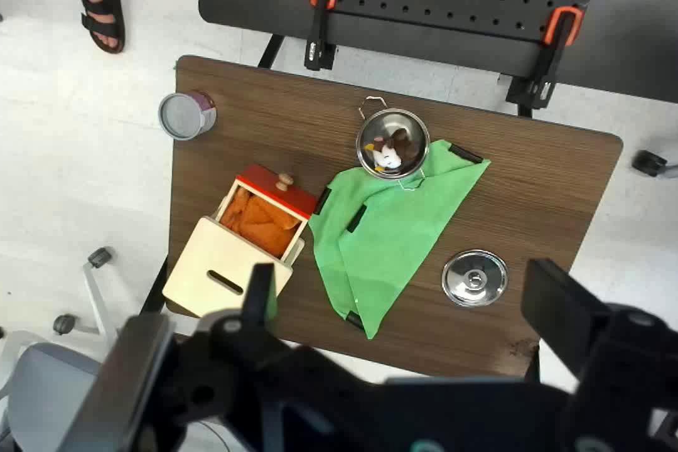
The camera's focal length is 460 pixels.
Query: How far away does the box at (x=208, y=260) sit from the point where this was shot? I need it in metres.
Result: Its depth is about 0.666 metres.
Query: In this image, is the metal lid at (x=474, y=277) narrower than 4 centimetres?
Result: nope
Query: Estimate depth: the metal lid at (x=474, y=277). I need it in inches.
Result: Approximately 27.7 inches.
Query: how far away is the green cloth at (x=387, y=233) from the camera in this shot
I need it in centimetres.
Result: 70.2 centimetres from the camera.
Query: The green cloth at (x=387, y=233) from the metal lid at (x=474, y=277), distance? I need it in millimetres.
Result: Close to 151 millimetres.
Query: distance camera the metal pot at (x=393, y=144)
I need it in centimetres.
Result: Close to 62.2 centimetres.
